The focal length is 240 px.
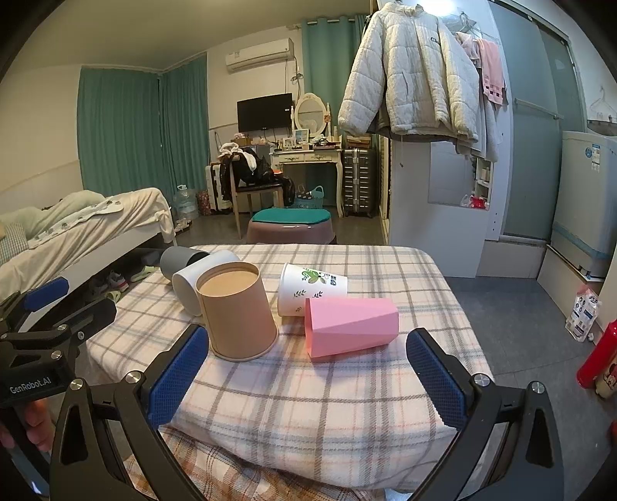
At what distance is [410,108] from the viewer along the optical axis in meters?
0.787

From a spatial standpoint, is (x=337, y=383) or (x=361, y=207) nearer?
(x=337, y=383)

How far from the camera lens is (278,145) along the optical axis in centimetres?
252.9

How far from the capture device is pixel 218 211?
285.3 cm

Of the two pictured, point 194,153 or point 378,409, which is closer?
point 378,409

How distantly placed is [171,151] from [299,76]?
2.302m

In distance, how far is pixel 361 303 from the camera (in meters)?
0.241

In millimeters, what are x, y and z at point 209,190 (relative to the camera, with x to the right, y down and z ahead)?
(-1251, -863, 2747)

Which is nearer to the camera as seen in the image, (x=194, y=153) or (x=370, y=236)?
(x=370, y=236)

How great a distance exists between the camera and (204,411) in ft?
0.594

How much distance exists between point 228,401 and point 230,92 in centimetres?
340.3

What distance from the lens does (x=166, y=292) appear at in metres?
0.380

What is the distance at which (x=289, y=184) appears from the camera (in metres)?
1.838

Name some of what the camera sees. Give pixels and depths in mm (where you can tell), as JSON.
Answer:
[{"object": "faceted pink cup", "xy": [351, 326], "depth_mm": 222}, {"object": "leaf-printed paper cup", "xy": [312, 287], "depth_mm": 280}, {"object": "red bottle", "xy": [600, 355]}, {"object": "grey cup", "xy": [179, 260], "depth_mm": 354}, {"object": "white cup", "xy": [193, 276]}, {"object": "tan paper cup", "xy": [237, 312], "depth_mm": 225}]

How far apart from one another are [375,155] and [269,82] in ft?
5.322

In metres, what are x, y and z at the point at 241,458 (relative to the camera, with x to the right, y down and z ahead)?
(-0.060, 0.178, 0.151)

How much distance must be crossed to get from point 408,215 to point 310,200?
3.405ft

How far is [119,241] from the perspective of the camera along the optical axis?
3.977ft
